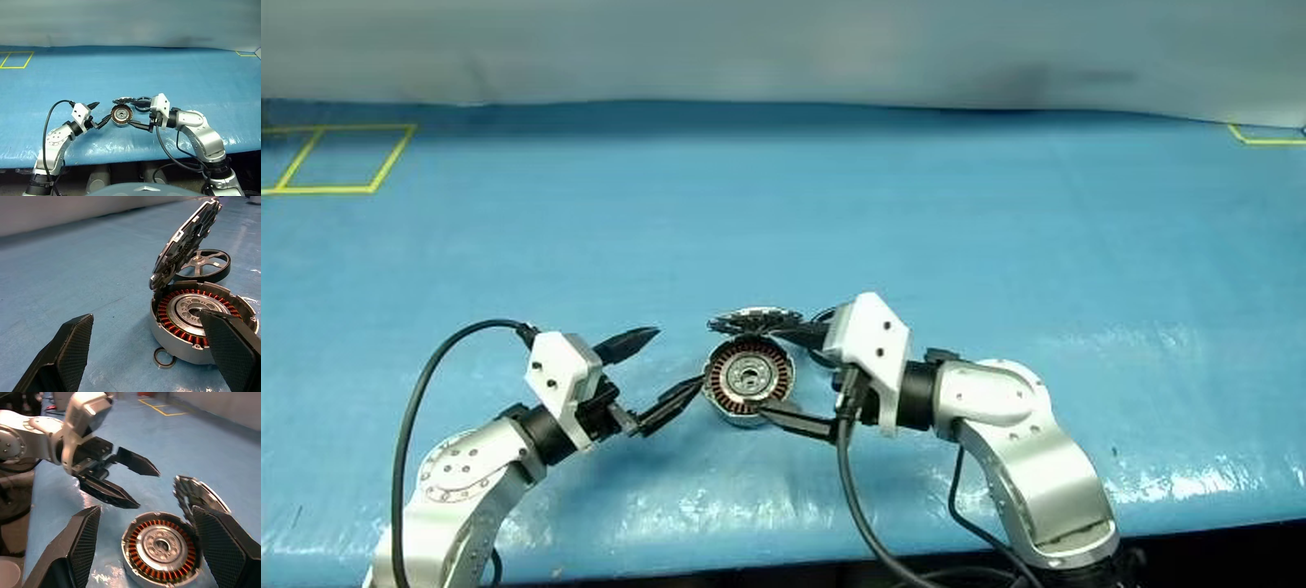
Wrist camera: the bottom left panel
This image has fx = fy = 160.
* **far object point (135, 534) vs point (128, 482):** Point (128, 482)
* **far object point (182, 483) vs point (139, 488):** Point (139, 488)
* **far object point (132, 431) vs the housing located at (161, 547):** Point (132, 431)
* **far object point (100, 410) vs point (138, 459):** Point (138, 459)
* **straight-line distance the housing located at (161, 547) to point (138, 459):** 12 centimetres
